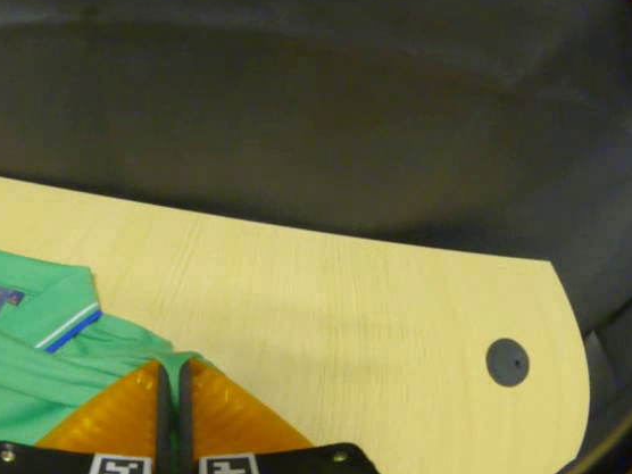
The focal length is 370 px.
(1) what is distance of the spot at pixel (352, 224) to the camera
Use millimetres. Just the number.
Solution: 342
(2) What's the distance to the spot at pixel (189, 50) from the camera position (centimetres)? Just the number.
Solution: 21.4
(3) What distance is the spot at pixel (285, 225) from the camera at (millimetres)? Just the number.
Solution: 339
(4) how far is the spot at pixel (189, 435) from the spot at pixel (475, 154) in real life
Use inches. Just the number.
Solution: 11.8
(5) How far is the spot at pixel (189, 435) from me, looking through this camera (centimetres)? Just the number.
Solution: 8.3
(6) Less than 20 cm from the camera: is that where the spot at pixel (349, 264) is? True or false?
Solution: False
